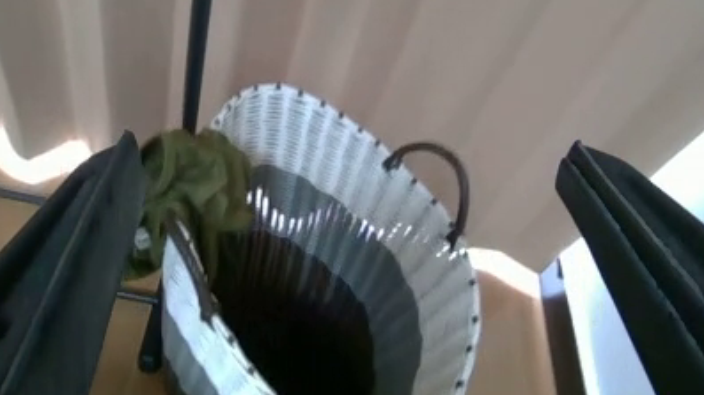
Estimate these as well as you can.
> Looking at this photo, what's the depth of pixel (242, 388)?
Pixel (242, 388) has a depth from the camera of 23.2 in.
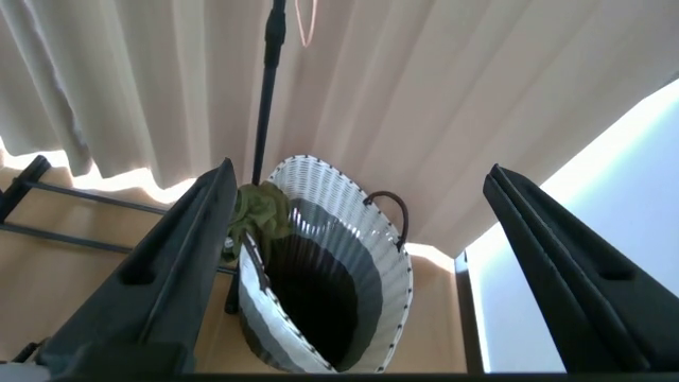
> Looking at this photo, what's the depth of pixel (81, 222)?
Pixel (81, 222) has a depth from the camera of 40.4 in.
